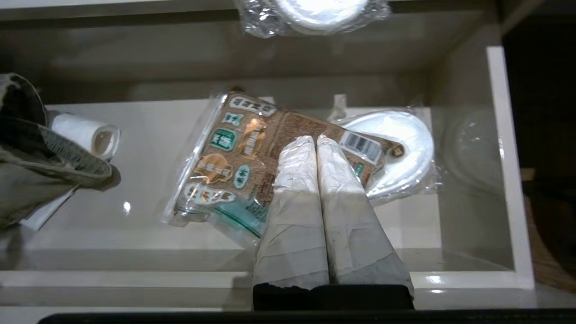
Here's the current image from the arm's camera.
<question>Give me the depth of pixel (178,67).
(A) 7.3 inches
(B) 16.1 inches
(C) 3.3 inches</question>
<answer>B</answer>
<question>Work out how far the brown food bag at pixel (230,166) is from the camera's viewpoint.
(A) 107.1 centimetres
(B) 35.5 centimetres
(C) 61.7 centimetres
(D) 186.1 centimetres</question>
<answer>B</answer>
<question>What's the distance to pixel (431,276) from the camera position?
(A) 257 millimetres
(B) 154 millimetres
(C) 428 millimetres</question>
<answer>A</answer>
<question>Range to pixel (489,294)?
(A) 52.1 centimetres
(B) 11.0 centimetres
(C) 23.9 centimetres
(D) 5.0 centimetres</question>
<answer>C</answer>
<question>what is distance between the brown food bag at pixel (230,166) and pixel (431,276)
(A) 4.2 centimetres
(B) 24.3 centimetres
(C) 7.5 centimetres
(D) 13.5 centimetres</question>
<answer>B</answer>
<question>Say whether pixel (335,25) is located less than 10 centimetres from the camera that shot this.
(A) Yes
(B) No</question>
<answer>B</answer>
